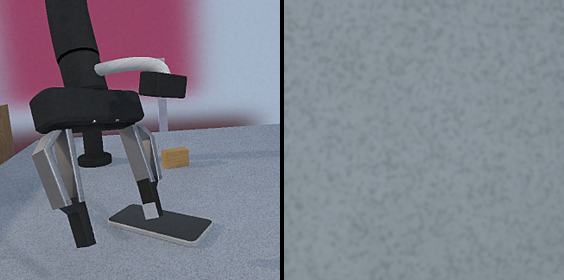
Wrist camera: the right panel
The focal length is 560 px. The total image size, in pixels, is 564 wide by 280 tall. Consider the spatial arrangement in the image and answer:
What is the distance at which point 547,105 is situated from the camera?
21.5cm

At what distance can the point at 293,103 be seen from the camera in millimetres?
192

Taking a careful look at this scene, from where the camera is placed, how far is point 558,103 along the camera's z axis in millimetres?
215

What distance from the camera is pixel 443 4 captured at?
202 millimetres

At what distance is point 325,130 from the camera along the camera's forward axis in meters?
0.195
